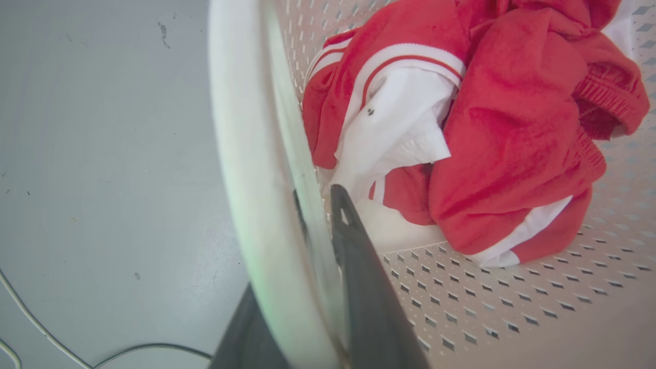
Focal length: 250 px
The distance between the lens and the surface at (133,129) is 40.3 centimetres.
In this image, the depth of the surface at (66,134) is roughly 39.3 centimetres.
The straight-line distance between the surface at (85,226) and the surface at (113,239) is 5.4 centimetres.
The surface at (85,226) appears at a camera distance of 40.8 centimetres.
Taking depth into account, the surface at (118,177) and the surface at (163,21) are 26.5 centimetres apart.
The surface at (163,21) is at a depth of 38.9 centimetres.
